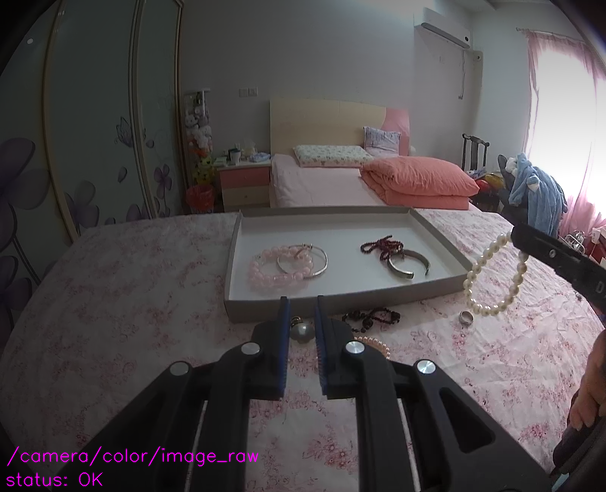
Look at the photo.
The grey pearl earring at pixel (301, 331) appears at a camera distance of 115mm.
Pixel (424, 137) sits 2260mm from the camera.
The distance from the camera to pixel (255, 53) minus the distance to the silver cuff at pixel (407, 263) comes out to 1243mm.
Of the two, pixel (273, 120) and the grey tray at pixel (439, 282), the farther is pixel (273, 120).
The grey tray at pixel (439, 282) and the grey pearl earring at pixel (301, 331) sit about 210mm from each other.
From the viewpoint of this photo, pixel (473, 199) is 1921mm away.
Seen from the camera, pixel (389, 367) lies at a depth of 67mm.
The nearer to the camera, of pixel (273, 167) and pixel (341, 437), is pixel (341, 437).
